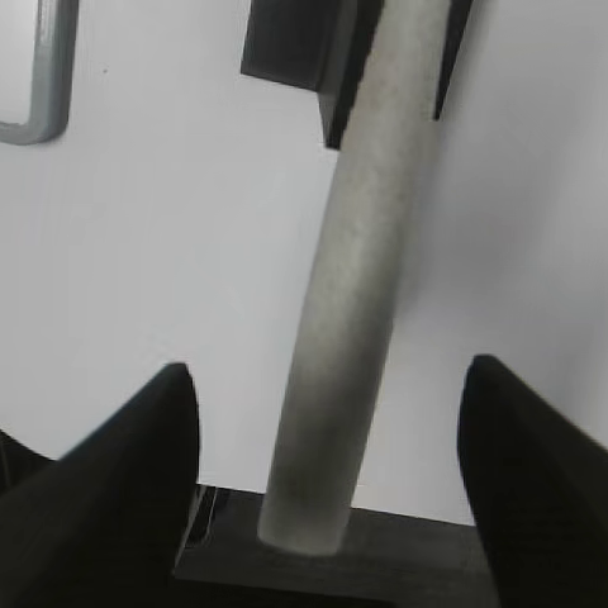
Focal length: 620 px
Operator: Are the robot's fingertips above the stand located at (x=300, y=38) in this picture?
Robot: no
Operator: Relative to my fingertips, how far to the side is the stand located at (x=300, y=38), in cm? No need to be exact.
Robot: left: 1 cm
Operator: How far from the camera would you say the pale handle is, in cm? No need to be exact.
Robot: 11 cm
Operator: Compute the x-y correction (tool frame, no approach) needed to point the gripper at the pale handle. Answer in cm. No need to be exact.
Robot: right: 0 cm / up: 3 cm
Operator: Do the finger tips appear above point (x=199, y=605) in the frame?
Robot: yes
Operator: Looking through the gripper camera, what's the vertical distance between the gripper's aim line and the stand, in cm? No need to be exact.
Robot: up: 6 cm
